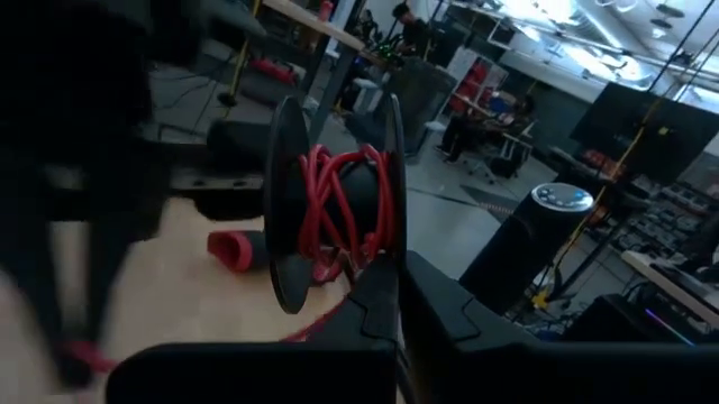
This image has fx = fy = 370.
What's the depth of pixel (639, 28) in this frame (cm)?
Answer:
~403.2 cm
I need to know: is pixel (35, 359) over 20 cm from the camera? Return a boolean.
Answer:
true
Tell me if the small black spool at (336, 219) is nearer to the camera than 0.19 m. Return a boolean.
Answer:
true
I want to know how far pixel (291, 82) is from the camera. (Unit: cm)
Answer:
~328.9 cm
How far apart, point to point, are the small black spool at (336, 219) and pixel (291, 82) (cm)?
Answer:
~340.9 cm
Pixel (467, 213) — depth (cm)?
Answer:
~375.0 cm
